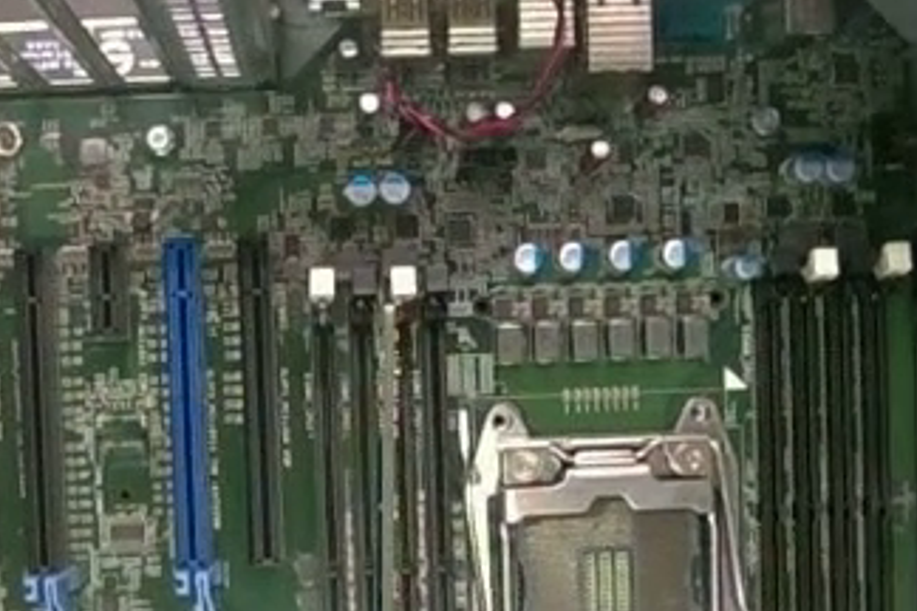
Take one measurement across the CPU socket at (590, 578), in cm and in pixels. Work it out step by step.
Actual size ≈ 7.6 cm
Edge pixels: (477, 580), (741, 576)
Size in pixels = sqrt((741 - 477)^2 + (580 - 576)^2) = 264 px
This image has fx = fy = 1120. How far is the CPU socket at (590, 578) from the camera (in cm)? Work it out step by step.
Depth = focal length * actual size / size in pixels = 1120 * 7.6 / 264 = 32.2 cm
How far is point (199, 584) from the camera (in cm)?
30.6
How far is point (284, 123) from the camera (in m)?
0.316
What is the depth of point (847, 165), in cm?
31.3
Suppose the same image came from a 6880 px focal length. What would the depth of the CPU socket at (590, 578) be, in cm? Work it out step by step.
Depth = focal length * actual size / size in pixels = 6880 * 7.6 / 264 = 198.1 cm
